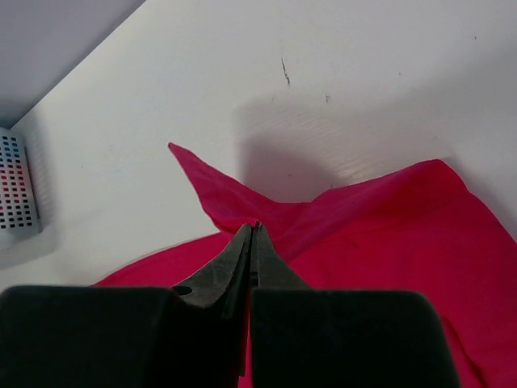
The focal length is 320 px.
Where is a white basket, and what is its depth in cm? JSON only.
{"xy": [18, 214], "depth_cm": 53.5}
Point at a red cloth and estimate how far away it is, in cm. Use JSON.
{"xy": [406, 229], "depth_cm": 23.7}
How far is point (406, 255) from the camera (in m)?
0.238
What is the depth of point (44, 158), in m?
0.544
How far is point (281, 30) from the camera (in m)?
0.283
